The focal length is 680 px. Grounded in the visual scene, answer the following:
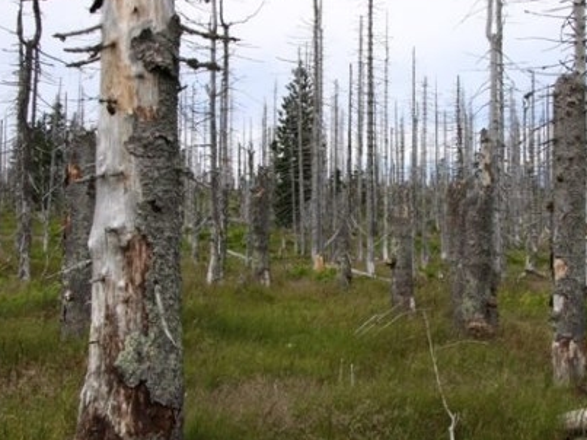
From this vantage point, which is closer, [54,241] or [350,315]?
[350,315]

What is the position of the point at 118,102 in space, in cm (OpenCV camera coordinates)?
(-105, -70, 420)

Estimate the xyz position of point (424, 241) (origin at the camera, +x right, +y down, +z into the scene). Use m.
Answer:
(6.93, 1.12, 35.87)

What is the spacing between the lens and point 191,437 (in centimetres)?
476

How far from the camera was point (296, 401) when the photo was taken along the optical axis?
5.91 m

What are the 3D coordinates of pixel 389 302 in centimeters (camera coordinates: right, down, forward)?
(190, 162, 1338)

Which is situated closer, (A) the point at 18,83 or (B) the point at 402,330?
(B) the point at 402,330

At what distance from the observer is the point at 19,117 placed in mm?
21521

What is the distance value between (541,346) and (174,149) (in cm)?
743

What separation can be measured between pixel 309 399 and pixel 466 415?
1.36 m

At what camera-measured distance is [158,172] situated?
4130mm

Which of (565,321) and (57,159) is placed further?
(57,159)

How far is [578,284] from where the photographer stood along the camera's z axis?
7.40 metres

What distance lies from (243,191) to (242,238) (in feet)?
53.5

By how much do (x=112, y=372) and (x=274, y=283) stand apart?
1423cm

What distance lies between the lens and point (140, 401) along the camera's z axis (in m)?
3.97

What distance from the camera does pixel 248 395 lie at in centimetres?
617

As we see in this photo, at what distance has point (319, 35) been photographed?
27.9 m

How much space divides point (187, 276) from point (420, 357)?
11697mm

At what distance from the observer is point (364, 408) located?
5.61 m

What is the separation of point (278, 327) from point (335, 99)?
49.9 m

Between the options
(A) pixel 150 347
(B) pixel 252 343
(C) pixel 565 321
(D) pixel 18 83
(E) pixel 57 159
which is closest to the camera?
(A) pixel 150 347

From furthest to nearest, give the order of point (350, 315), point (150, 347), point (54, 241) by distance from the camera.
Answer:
point (54, 241), point (350, 315), point (150, 347)
